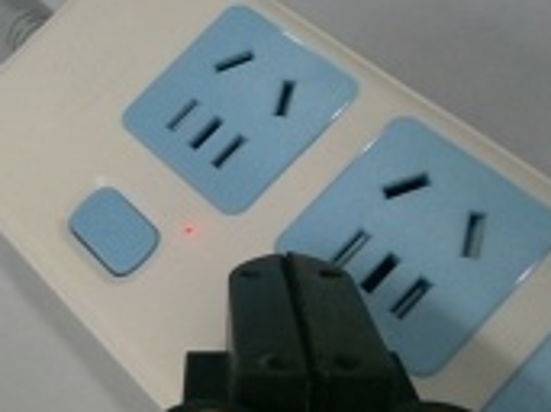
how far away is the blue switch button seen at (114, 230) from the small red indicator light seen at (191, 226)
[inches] roughly 0.6 in
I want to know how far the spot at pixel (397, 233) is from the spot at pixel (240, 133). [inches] Roughly 1.3 in in a straight line.
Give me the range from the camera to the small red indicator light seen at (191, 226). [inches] About 4.9 in.
